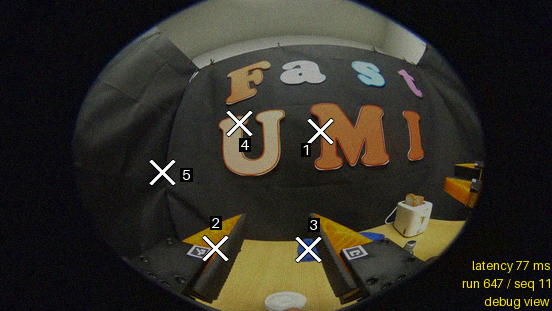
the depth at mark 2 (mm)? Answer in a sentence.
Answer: The depth is 72 mm.
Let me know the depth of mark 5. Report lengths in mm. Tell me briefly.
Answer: 545 mm or so.
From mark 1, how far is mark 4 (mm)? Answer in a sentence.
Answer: It comes to 370 mm.
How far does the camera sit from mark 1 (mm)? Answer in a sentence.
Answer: Mark 1 sits about 557 mm away.
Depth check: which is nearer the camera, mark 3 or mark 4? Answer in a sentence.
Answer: Mark 3 is the nearer one.
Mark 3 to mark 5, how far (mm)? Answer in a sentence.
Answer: The distance is about 820 mm.
